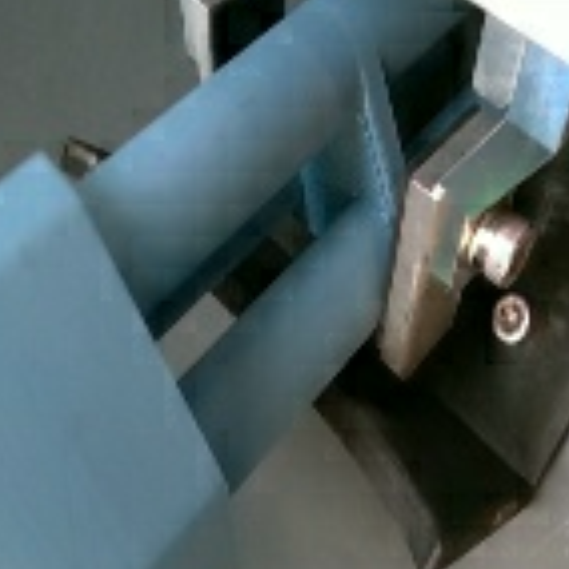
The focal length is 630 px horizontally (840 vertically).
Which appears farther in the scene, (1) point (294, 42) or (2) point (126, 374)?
(1) point (294, 42)

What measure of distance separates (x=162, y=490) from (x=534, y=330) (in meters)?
0.108

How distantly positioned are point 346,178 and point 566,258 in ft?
0.201

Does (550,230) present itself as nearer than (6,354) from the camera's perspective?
No

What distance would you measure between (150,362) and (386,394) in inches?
2.68

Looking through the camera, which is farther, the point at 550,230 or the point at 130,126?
the point at 130,126

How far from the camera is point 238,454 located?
0.115m

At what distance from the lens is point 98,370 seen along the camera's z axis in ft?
0.292

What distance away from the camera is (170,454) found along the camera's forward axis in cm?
9.3

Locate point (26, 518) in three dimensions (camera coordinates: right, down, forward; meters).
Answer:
(-0.035, 0.024, 0.082)

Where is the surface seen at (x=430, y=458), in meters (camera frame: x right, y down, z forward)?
(0.031, 0.028, 0.130)

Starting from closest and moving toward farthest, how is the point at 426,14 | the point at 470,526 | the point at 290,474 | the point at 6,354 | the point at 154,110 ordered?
the point at 6,354 < the point at 470,526 < the point at 426,14 < the point at 290,474 < the point at 154,110

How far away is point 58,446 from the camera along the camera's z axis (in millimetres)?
85

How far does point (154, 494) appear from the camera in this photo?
0.091 m

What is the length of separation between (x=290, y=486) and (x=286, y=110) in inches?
4.52

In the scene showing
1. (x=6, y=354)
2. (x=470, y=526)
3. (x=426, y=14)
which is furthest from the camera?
(x=426, y=14)

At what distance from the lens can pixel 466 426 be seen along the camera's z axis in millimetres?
165

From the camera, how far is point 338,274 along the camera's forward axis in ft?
0.418

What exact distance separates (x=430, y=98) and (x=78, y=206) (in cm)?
11.6

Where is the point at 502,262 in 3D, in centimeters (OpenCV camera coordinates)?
(4.0, -0.3, 11.6)

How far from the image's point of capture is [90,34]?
0.278m

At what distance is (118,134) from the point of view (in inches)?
10.40

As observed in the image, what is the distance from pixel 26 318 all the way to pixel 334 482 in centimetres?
13.1
